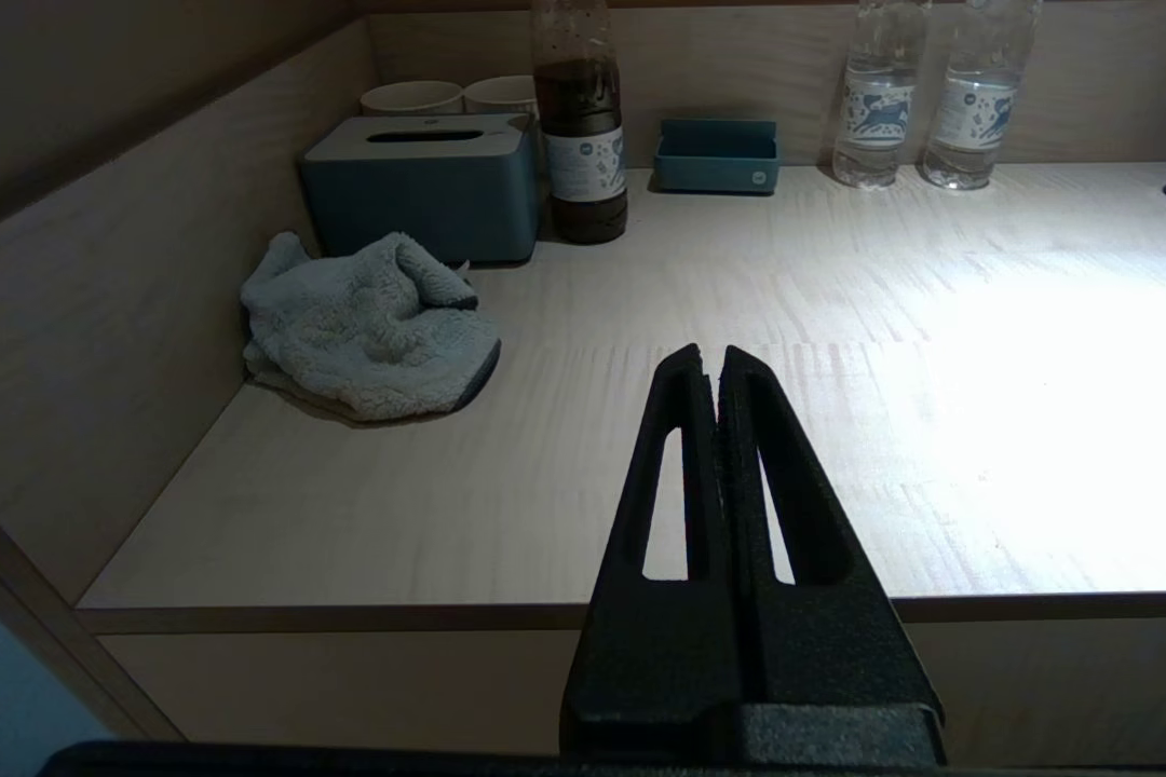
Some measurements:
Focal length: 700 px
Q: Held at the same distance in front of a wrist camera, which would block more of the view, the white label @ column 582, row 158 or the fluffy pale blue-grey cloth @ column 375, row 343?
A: The fluffy pale blue-grey cloth
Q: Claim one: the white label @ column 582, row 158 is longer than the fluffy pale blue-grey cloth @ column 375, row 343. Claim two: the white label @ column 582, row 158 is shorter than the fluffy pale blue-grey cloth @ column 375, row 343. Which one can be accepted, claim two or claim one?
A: Claim two
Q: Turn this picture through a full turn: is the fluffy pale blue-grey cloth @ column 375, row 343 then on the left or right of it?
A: Left
